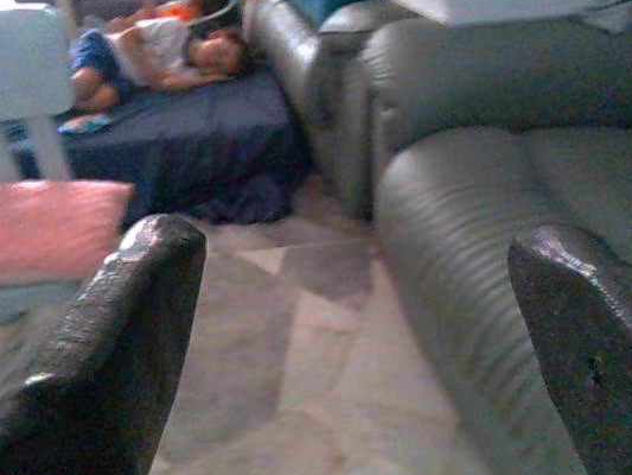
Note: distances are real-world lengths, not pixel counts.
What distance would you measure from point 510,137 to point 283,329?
1.974ft

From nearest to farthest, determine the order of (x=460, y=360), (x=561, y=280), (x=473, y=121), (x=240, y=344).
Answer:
(x=561, y=280)
(x=460, y=360)
(x=473, y=121)
(x=240, y=344)

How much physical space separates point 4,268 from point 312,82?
2.454ft

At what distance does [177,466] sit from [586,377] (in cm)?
90.7

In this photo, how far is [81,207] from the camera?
2.780 ft

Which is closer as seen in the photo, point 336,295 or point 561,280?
point 561,280

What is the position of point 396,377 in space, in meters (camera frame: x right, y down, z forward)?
(0.159, 0.275, 0.963)

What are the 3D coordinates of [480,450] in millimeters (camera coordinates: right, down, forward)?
(248, 320, 732)

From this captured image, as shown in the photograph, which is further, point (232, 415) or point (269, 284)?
point (269, 284)

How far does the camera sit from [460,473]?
32.48 inches

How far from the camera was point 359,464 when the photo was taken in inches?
33.24

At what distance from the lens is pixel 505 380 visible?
50.3cm

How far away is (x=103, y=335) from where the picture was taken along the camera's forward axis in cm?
6.2

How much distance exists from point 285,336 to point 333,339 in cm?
10.4

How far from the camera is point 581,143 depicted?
2.664 feet

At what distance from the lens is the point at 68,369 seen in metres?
0.058

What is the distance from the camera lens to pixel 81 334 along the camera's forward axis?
6.1 cm
